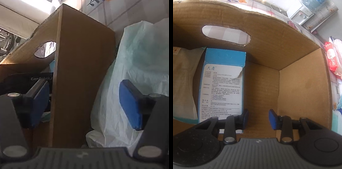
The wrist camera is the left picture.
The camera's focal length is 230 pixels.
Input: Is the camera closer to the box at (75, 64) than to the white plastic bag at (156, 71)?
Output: Nope
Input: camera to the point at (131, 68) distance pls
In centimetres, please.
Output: Around 22.6 cm
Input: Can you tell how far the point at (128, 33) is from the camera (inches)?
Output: Around 9.8 in
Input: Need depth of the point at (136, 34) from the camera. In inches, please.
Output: Around 9.3 in
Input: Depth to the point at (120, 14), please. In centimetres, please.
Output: Around 44.1 cm
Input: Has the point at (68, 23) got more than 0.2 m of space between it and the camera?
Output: Yep
